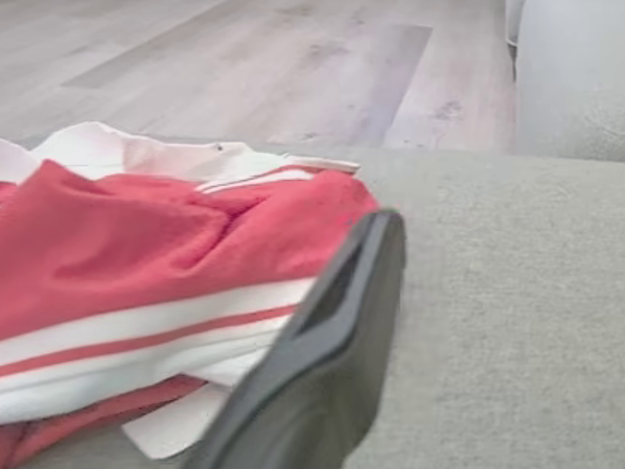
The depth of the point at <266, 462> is 3 in.
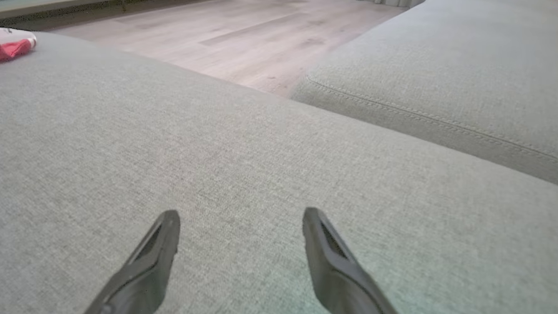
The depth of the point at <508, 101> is 16 in.
